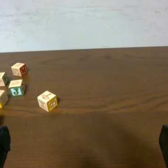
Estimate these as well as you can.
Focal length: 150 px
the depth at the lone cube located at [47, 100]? Roughly 32.2 cm from the viewpoint.
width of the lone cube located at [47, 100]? Around 4.4 cm, I'd say.
